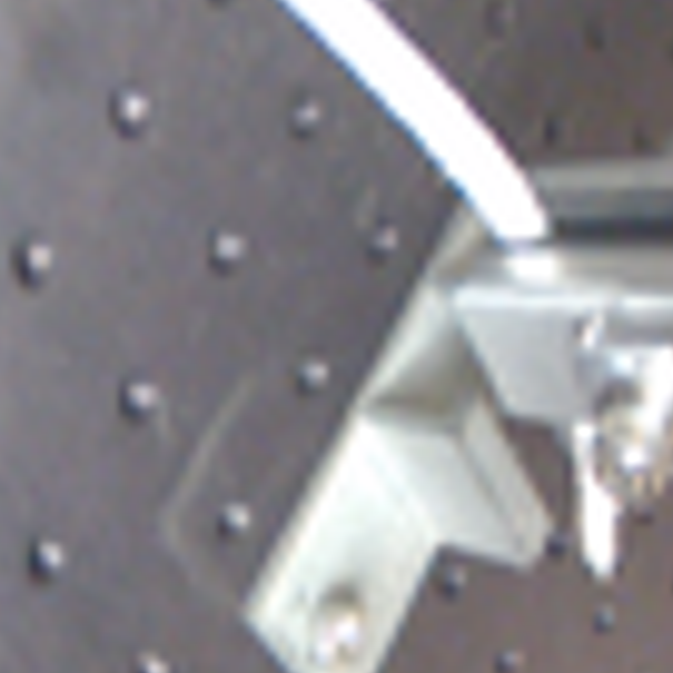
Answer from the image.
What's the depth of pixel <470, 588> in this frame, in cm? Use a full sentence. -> Pixel <470, 588> lies at roughly 21.4 cm from the camera.
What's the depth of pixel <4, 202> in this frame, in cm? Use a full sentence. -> Pixel <4, 202> lies at roughly 14.9 cm from the camera.
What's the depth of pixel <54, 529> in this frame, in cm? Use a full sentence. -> Pixel <54, 529> lies at roughly 15.6 cm from the camera.
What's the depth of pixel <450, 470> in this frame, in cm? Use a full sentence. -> Pixel <450, 470> lies at roughly 18.0 cm from the camera.
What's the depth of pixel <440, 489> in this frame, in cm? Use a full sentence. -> Pixel <440, 489> lies at roughly 18.9 cm from the camera.
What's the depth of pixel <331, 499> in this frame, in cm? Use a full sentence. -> Pixel <331, 499> lies at roughly 18.6 cm from the camera.
